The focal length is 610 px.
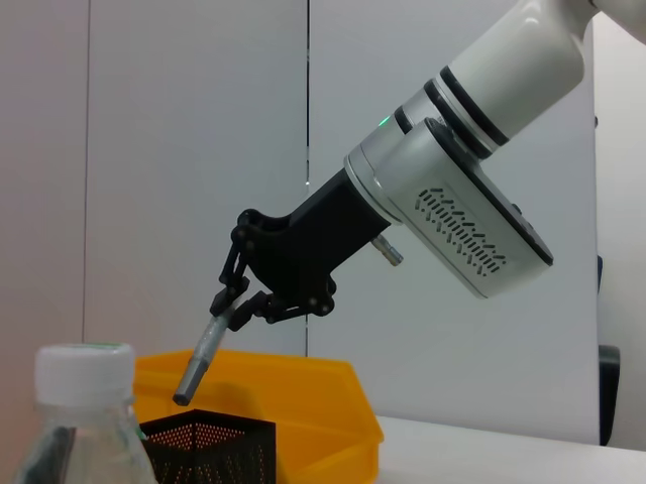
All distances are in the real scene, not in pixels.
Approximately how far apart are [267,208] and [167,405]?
1.338 ft

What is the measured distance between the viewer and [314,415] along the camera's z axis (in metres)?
0.560

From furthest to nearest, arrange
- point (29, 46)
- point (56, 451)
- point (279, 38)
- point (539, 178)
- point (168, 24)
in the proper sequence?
point (279, 38) → point (539, 178) → point (168, 24) → point (29, 46) → point (56, 451)

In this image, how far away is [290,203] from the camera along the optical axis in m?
0.901

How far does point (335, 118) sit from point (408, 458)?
490 millimetres

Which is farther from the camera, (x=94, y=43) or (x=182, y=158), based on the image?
(x=182, y=158)

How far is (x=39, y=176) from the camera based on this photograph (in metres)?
0.560

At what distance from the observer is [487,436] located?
2.499 feet

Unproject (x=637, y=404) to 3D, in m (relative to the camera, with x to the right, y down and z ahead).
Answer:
(1.146, 0.574, 2.216)

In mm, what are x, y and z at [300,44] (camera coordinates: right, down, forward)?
(-24, -302, 932)

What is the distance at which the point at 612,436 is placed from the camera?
2279mm

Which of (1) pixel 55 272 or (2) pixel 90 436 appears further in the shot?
(1) pixel 55 272

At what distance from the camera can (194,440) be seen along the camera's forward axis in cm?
41.6

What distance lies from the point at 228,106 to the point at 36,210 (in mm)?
307

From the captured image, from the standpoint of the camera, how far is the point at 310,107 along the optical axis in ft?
3.056

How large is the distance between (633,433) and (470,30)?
75.61 inches

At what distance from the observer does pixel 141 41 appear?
672mm

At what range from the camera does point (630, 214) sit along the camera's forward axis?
2.265 m

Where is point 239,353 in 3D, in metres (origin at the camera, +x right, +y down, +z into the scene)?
(-0.076, 0.109, 0.614)

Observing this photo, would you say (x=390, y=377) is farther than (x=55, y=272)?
Yes

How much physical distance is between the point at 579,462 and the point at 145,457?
0.576 m

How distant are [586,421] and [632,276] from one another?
169.8 centimetres

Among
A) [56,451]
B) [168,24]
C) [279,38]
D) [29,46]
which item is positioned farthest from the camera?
[279,38]
